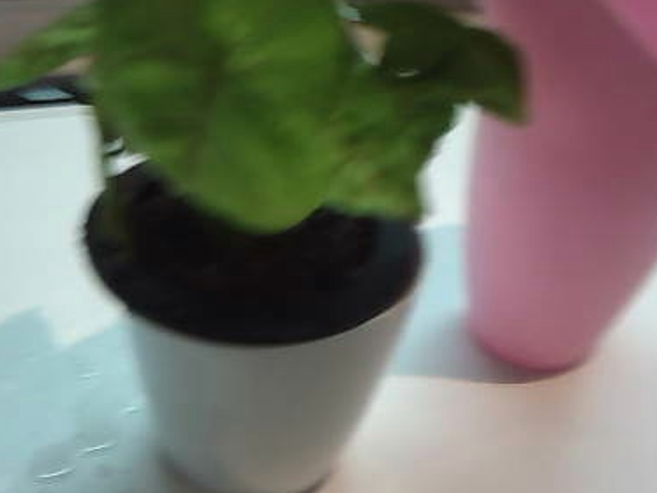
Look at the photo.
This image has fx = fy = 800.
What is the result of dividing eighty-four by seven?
Twelve.
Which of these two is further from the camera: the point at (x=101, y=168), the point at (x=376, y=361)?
the point at (x=376, y=361)
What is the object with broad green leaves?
A potted plant.
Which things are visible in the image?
A green plant in a white pot, dark soil, a pink object and a pale surface are visible.
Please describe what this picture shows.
The picture is a blurry close view of a leafy green plant in a white pot, standing beside a smooth pink object on a pale surface.
